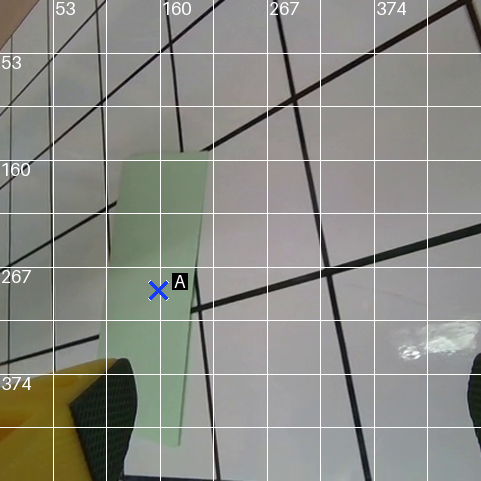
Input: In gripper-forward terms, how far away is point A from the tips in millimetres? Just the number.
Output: 185
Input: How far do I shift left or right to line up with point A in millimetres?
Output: 95 to the left
